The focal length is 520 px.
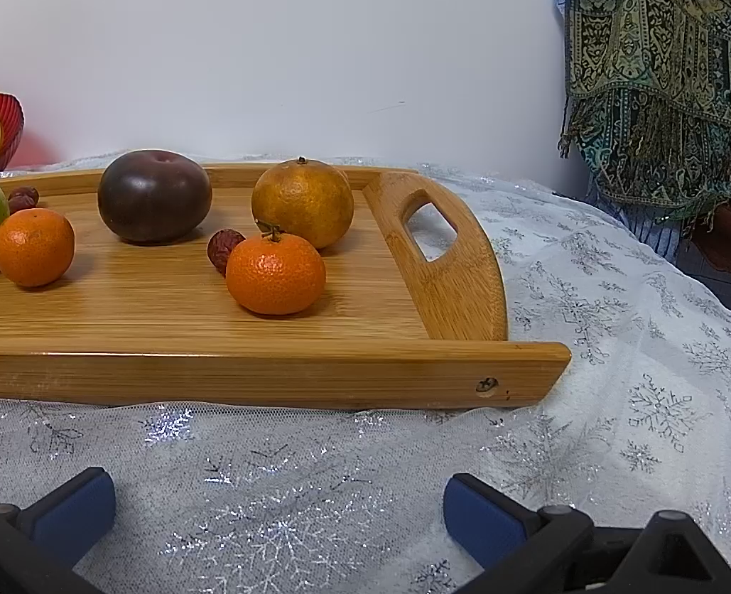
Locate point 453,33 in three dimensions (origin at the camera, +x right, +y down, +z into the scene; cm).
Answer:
(12.9, -35.3, 64.6)

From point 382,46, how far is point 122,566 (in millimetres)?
667

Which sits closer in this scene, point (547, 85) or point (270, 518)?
point (270, 518)

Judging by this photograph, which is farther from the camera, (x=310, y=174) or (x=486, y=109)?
(x=486, y=109)

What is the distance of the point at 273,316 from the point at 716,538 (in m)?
0.20

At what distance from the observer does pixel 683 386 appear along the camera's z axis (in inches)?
9.10

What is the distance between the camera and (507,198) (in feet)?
1.64

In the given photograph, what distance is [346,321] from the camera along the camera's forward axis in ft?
0.73

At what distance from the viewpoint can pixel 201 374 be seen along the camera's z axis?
0.16 meters

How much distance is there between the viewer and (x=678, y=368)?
24.6cm

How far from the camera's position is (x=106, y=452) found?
148 millimetres

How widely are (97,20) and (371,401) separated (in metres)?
0.65

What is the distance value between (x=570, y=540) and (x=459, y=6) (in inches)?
27.87

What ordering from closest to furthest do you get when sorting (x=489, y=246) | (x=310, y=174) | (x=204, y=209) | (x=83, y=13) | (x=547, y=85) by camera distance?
(x=489, y=246) → (x=310, y=174) → (x=204, y=209) → (x=83, y=13) → (x=547, y=85)

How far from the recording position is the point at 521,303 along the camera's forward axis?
0.900 feet

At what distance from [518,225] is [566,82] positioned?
1.234 feet

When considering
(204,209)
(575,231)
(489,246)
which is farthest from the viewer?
(575,231)

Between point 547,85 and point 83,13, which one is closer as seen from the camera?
point 83,13

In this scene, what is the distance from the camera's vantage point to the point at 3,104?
0.50 metres

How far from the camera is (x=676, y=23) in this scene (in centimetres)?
53.4

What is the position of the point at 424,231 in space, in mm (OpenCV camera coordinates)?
(39, -43, 343)

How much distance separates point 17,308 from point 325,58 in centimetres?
54.5

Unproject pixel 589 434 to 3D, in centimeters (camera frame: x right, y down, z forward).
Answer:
(8.9, 5.1, 19.0)
